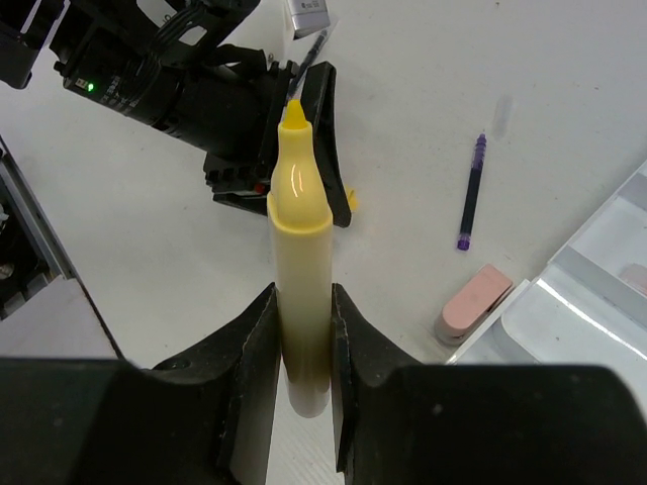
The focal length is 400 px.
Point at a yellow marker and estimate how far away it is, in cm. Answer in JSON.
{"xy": [299, 214], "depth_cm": 8.6}
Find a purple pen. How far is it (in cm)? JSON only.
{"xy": [479, 152], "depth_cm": 35.6}
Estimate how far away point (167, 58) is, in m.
0.210
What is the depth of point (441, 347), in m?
0.302
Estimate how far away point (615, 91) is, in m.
0.357
